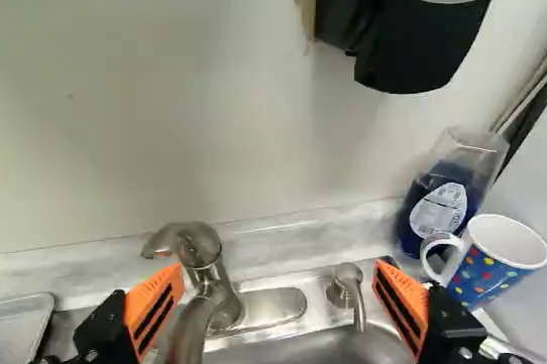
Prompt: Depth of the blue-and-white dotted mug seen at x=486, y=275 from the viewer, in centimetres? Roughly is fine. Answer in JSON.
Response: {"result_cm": 30}

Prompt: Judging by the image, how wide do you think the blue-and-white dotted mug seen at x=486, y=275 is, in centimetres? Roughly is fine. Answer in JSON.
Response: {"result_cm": 9}

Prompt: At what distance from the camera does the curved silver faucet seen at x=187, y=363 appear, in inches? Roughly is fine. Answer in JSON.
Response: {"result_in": 6}

